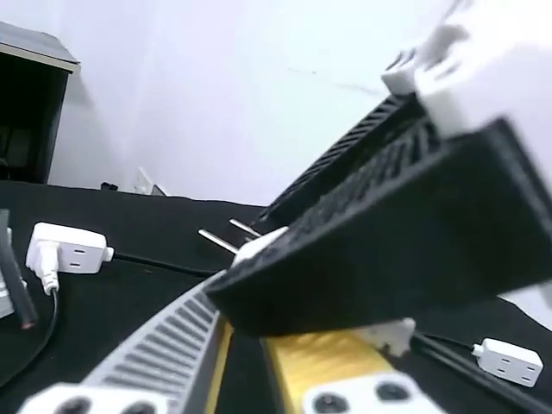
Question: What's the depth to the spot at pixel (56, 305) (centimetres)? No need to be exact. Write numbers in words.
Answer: twenty-five centimetres

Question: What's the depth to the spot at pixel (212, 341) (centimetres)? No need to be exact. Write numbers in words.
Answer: ten centimetres

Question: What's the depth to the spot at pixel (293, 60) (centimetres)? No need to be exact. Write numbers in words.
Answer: ninety-nine centimetres

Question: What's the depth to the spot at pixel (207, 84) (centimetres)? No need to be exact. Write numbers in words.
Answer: one hundred twenty-nine centimetres

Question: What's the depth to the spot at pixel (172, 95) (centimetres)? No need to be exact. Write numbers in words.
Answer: one hundred forty-four centimetres

